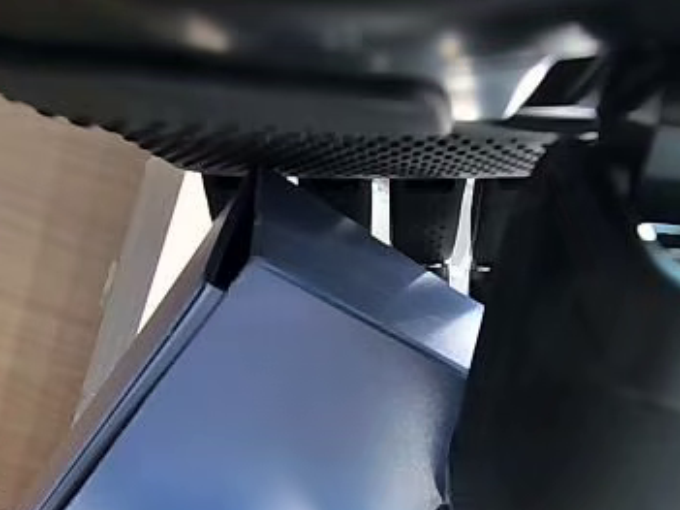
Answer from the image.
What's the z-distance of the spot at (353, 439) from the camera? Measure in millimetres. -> 92 millimetres.
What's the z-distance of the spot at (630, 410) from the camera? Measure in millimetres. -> 44 millimetres.
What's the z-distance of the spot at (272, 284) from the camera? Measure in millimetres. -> 78 millimetres.
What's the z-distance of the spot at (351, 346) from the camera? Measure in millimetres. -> 84 millimetres.
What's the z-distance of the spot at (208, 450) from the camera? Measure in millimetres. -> 94 millimetres.
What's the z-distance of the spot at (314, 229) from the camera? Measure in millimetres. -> 92 millimetres.
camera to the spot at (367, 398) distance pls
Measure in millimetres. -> 89 millimetres.
